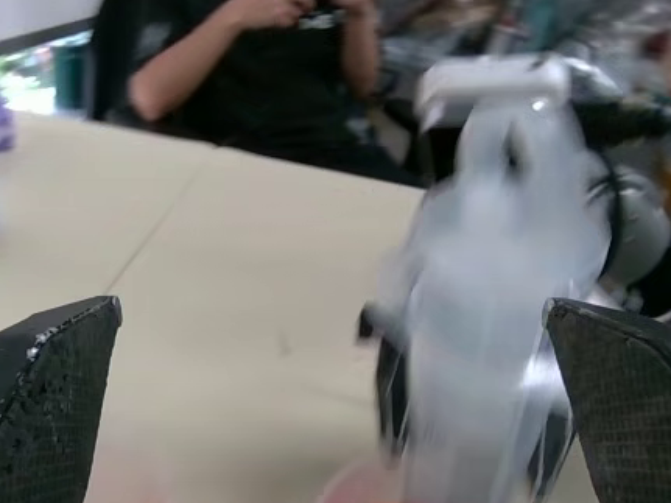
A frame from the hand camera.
Operator: Quick one: depth of the surface at x=33, y=383? Roughly is fine. Reply in plain English.
Robot: I'd estimate 7 centimeters.
Operator: Quick one: depth of the surface at x=611, y=201? Roughly is fine. Reply in plain English.
Robot: I'd estimate 31 centimeters.
Operator: Quick one: depth of the surface at x=131, y=273? Roughly is fine. Reply in plain English.
Robot: I'd estimate 50 centimeters.
